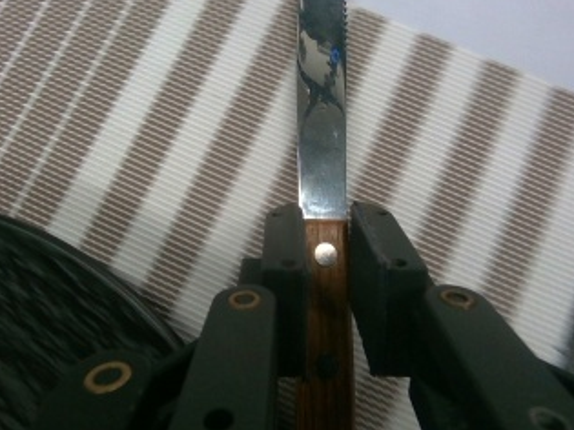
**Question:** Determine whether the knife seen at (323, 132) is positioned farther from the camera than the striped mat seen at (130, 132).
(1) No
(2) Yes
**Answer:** (1) No

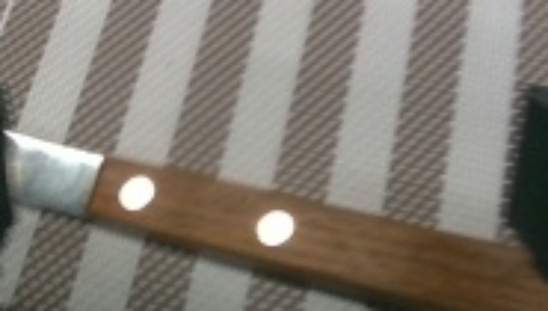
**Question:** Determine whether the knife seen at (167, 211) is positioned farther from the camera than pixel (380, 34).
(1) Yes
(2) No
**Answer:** (2) No

